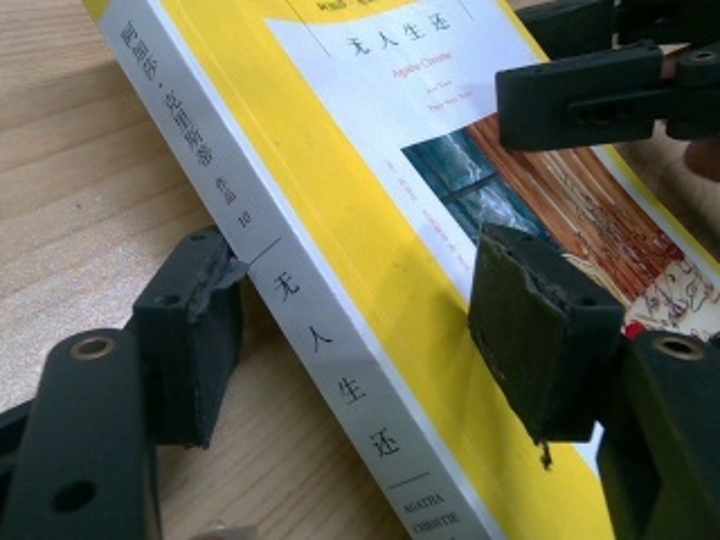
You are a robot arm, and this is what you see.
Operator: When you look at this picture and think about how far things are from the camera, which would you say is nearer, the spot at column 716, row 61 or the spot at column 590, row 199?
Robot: spot at column 716, row 61
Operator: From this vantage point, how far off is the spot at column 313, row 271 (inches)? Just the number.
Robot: 3.3
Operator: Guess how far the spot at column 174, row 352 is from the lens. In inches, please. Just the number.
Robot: 2.6
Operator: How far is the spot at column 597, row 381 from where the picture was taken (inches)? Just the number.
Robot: 2.8
